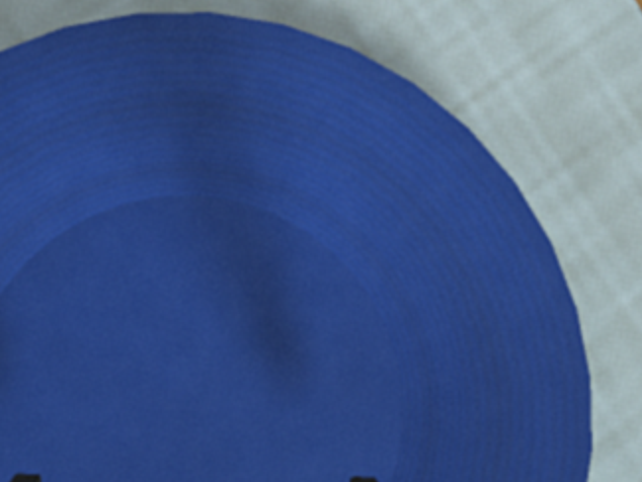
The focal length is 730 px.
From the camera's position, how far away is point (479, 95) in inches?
7.27

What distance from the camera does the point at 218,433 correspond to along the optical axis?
0.171 metres

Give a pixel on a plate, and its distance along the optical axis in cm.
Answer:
[174, 360], 16.9 cm

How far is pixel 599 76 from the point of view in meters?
0.190

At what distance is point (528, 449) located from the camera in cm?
17.4

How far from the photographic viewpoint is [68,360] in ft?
0.539

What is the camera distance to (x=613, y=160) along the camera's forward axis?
191 millimetres

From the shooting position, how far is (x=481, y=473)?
0.575ft

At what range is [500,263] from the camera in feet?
0.563
